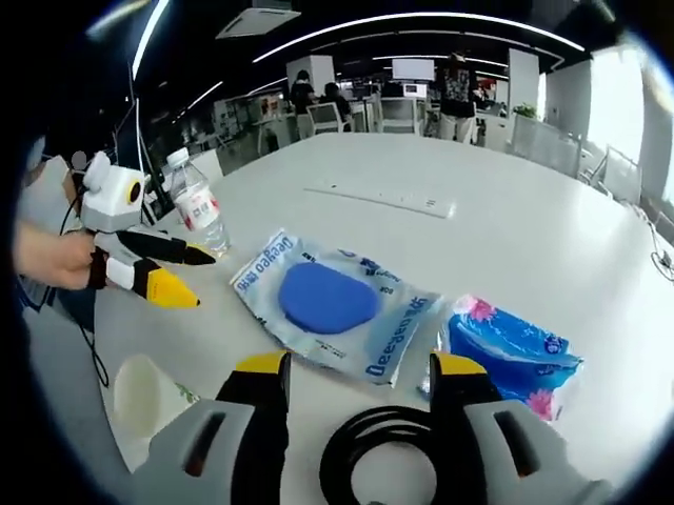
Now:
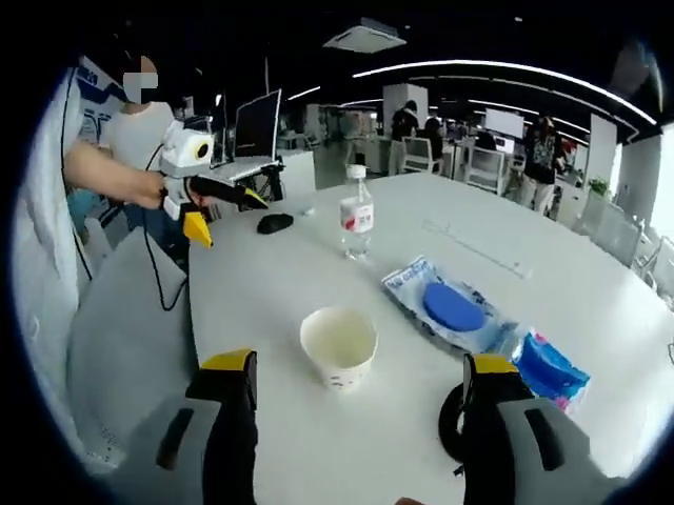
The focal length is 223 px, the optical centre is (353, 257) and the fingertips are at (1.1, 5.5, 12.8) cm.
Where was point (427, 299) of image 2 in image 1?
[282, 294]
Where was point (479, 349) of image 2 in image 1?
[366, 362]
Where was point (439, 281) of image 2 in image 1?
[307, 259]
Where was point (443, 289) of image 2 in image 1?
[311, 271]
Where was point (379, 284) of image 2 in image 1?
[229, 288]
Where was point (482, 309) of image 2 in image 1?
[375, 285]
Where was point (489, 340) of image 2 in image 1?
[387, 336]
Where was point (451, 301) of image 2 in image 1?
[321, 286]
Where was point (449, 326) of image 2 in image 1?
[314, 330]
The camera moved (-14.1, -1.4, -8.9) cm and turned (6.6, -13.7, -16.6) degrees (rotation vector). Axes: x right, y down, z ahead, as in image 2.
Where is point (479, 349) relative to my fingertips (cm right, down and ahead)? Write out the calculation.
Match in image 1: (366, 362)
Lens distortion: too large to triangulate
Depth ≈ 23.3 cm
Right of the camera ≈ 16.0 cm
Down from the camera ≈ 11.7 cm
From the fingertips = (right, down, depth) - fingertips = (16.0, 11.7, 23.3) - (1.1, 5.5, 12.8) = (14.9, 6.2, 10.5) cm
If I closed now, would that point be between the fingertips? no
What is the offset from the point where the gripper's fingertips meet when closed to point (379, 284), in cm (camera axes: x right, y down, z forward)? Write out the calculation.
Match in image 1: (229, 288)
Lens distortion: too large to triangulate
Depth ≈ 36.9 cm
Right of the camera = (x - centre x) · depth / focal length = (379 - 353) · 36.9 / 223 = 4.3 cm
Down from the camera = (y - centre y) · depth / focal length = (284 - 257) · 36.9 / 223 = 4.5 cm
From the fingertips = (right, down, depth) - fingertips = (4.3, 4.5, 36.9) - (1.1, 5.5, 12.8) = (3.2, -1.0, 24.1) cm
If I closed now, would that point be between the fingertips? no
